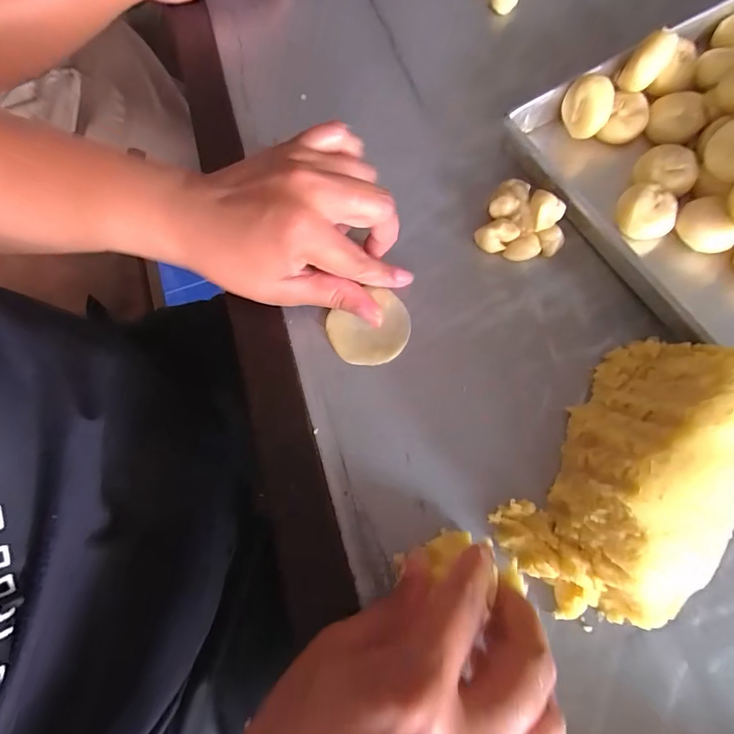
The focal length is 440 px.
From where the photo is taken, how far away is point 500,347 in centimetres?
28.9

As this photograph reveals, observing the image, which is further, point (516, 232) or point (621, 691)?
point (516, 232)

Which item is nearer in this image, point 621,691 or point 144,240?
point 621,691

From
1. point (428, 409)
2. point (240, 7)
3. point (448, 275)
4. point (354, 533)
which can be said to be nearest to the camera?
point (354, 533)

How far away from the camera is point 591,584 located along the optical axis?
221 millimetres

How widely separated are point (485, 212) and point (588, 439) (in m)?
0.177

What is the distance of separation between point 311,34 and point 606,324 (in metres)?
0.376

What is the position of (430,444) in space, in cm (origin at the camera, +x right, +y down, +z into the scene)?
(4.0, 4.9, 27.3)

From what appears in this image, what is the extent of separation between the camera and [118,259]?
622 millimetres

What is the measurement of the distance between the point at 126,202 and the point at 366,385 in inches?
7.21

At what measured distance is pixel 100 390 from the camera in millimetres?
251

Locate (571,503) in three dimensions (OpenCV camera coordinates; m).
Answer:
(0.111, 0.075, 0.237)

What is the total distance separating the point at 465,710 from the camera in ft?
0.516

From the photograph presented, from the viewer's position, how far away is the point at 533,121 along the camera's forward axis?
1.132 feet

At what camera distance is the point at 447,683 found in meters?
0.157

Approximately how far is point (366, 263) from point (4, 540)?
23.5cm

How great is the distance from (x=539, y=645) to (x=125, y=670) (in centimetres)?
22.7

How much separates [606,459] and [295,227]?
0.682ft

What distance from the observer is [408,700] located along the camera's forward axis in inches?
5.97

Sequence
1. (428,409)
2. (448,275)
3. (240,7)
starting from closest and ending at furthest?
(428,409), (448,275), (240,7)

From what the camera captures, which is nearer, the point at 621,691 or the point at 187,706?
the point at 621,691

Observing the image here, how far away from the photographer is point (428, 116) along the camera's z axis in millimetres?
357

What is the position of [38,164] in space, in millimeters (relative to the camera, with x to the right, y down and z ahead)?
(-195, -120, 258)
